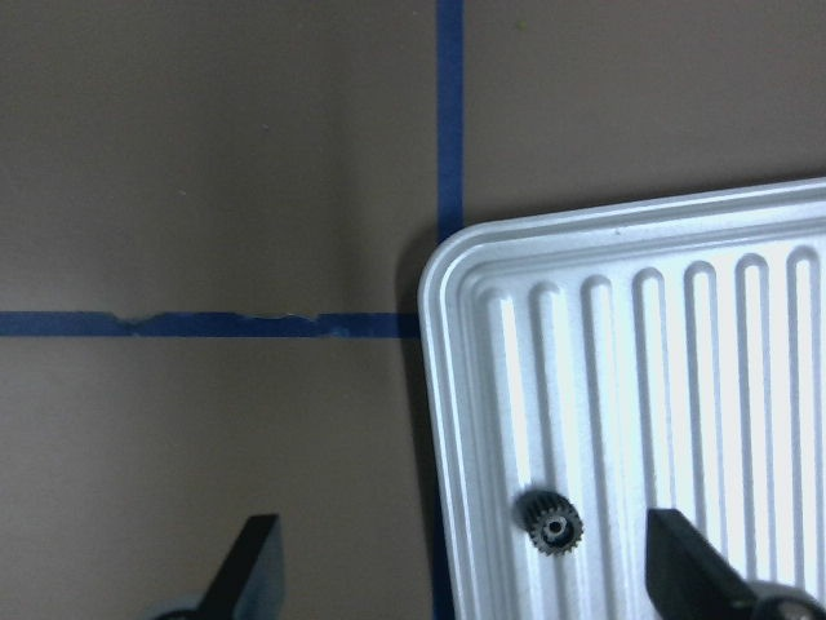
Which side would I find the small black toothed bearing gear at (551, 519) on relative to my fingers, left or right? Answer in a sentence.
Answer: To line up with the small black toothed bearing gear at (551, 519), the gripper must shift right.
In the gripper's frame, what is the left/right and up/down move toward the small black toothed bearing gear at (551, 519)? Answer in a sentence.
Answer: The gripper should go 0.042 metres to the right and 0.034 metres down.
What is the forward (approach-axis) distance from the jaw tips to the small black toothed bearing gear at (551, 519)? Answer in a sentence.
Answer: The remaining forward travel before the fingers are even with the small black toothed bearing gear at (551, 519) is 0.077 metres.
